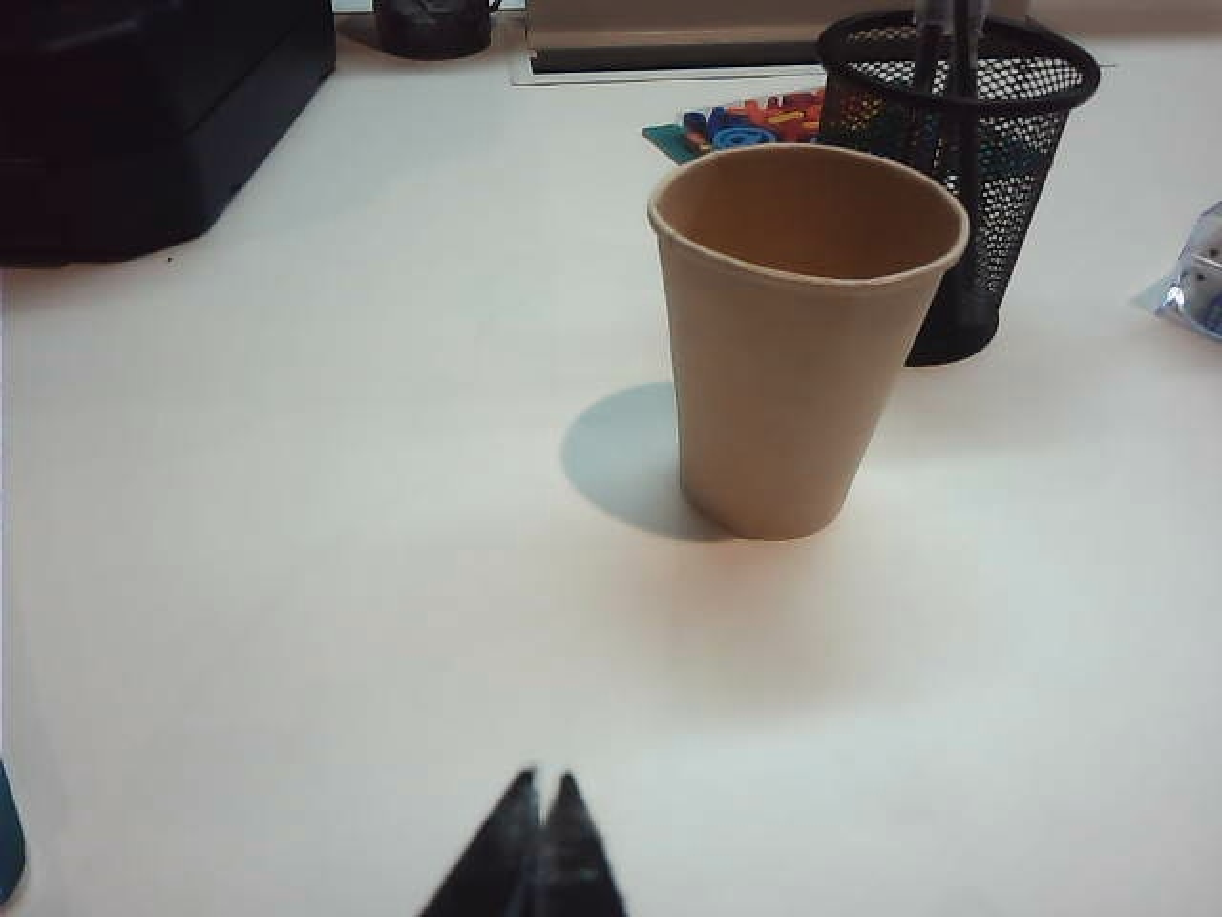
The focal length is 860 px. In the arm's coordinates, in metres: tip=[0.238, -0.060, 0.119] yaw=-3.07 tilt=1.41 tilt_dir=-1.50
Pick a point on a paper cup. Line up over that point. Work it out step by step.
Paper cup: pixel (806, 333)
Spot straight below the gripper: below the image
Offset right in the image ≈ 0.049 m
Offset up in the image ≈ 0.122 m
Image right, in the arm's axes = (cos(yaw), sin(yaw)) = (cos(-3.07), sin(-3.07)) = (-0.997, -0.072)
Image up, in the arm's axes = (-sin(yaw), cos(yaw)) = (0.072, -0.997)
Move = offset right × image right + offset up × image up = 0.049 × (-0.997, -0.072) + 0.122 × (0.072, -0.997) = (-0.040, -0.125) m
Target = tip + move = (0.238, -0.060) + (-0.040, -0.125) = (0.198, -0.185) m
Length of the move = √((-0.040)² + (-0.125)²) = 0.131 m
Lined up before the move (within 0.02 m)? 0.131 ≥ 0.02, so no
